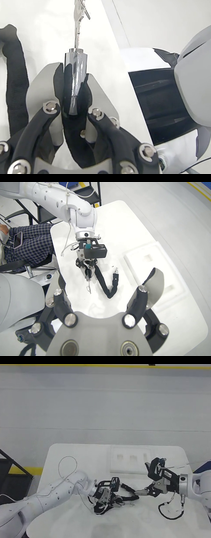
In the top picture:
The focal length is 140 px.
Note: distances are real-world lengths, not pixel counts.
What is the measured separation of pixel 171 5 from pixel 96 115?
2.296m

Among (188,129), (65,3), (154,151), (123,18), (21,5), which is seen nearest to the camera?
(154,151)

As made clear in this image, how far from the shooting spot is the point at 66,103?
0.349ft

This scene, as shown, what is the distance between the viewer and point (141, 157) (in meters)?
0.075

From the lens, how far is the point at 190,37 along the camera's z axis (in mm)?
1869

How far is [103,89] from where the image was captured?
25.2 centimetres

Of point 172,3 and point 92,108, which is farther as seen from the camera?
point 172,3

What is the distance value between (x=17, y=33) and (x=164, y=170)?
2.045 ft

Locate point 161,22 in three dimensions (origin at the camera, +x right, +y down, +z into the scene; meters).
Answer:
(0.610, -0.711, 1.663)

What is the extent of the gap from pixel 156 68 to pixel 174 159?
0.384 m

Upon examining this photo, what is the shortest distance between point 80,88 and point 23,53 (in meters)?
0.147

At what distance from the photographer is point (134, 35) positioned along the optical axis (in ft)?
4.469

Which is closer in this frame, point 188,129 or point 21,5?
point 21,5

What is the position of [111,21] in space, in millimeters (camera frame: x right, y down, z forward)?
(56, -586, 1274)

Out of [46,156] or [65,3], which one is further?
[65,3]

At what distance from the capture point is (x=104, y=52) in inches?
11.12

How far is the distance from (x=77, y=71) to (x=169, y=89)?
677mm

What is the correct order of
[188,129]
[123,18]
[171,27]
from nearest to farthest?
[188,129] < [123,18] < [171,27]

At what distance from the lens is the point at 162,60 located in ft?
2.634

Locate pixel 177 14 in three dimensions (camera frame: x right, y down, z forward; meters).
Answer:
(0.907, -0.912, 1.921)

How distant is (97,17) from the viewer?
0.307 metres

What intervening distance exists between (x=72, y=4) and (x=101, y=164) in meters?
0.308

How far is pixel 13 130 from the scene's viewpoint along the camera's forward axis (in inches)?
6.11
